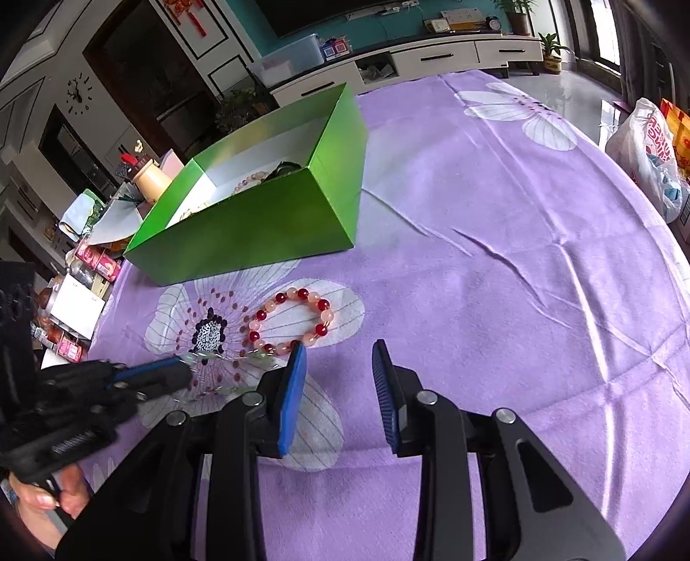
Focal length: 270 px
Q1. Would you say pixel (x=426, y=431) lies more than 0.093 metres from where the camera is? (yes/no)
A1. No

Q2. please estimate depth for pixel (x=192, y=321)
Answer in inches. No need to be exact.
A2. 9 inches from the camera.

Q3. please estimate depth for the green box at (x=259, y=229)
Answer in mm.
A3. About 184 millimetres.

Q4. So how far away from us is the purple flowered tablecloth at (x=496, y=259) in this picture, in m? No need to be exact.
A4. Depth: 0.14 metres.

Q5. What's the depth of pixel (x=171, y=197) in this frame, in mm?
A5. Close to 314 millimetres.

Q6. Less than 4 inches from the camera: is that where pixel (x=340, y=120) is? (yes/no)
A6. No

